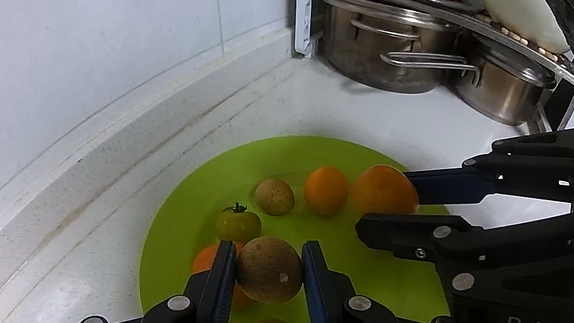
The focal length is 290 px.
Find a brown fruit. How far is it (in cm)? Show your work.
Location: (270, 269)
Edge pixels: (268, 304), (271, 236)
Apparent size = √((271 - 268)² + (304 - 236)²) = 68 px
Physical size ≈ 2.7 cm
Depth = focal length × physical size / apparent size = 290 × 2.7 / 68 = 11.5 cm
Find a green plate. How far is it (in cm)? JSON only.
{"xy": [178, 204], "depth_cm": 20.3}
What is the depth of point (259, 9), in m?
0.329
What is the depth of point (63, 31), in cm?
15.7
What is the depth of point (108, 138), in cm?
22.2
